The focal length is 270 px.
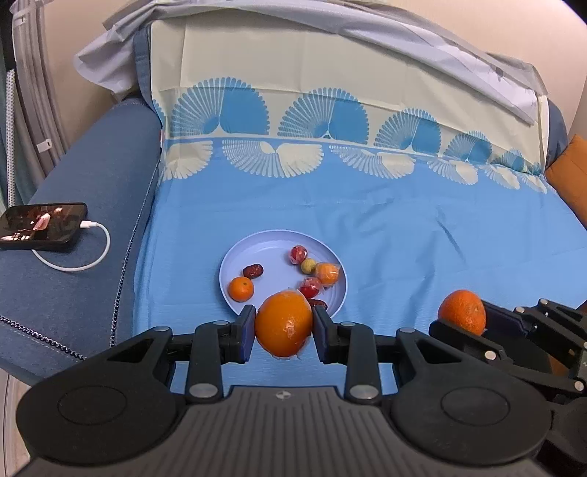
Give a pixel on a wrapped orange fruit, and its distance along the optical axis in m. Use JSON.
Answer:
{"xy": [326, 273], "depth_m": 0.415}

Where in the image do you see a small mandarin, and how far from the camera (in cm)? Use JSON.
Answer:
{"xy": [240, 289], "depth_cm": 38.3}

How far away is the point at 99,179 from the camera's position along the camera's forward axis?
356 mm

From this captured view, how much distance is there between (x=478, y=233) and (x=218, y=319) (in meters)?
0.632

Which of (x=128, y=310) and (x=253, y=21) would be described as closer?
(x=128, y=310)

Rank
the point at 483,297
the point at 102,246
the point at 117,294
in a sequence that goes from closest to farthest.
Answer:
the point at 102,246 → the point at 117,294 → the point at 483,297

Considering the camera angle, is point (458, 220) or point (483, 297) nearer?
point (483, 297)

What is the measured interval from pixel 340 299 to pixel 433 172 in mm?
587

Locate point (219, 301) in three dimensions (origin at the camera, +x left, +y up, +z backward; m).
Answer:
(0.100, -0.085, -0.397)

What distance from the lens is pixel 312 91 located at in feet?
2.132

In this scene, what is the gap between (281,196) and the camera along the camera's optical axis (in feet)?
1.938

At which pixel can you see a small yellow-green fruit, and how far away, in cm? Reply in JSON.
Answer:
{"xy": [308, 265], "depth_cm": 43.6}

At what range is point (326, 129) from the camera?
28.49 inches

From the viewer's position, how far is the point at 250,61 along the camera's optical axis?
573mm

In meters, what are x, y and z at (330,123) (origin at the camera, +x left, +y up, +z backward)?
(-0.125, 0.346, -0.712)

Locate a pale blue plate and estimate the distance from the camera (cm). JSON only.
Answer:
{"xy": [257, 250], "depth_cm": 46.5}

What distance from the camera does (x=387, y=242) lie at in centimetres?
51.9

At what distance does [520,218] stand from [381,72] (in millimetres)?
639

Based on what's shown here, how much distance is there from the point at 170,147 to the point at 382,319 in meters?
0.627

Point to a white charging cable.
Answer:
(109, 239)

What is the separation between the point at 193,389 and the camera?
0.060m

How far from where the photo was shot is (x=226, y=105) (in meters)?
0.624

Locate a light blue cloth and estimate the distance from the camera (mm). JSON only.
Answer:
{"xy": [403, 235], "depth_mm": 537}
